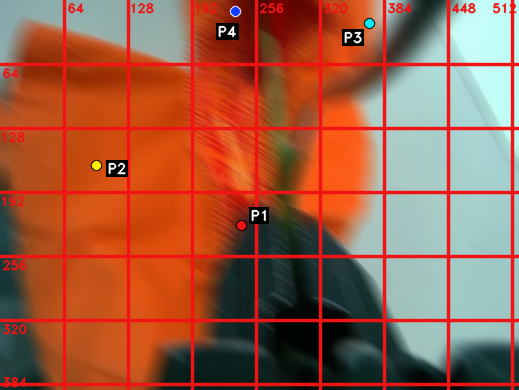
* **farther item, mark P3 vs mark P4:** Mark P3.
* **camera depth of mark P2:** 22.3 centimetres.
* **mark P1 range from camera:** 7.7 centimetres.
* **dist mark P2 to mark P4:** 14.4 centimetres.
